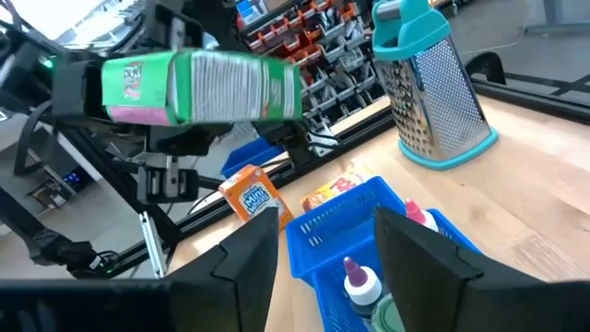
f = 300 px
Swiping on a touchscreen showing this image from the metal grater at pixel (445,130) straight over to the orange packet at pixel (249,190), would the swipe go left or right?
Left.

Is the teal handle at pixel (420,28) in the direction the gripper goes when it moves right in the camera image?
Yes.

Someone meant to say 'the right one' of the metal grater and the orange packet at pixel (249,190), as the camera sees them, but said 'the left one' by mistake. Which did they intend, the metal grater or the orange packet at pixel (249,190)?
The metal grater.

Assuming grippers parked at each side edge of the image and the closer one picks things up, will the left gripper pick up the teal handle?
No.

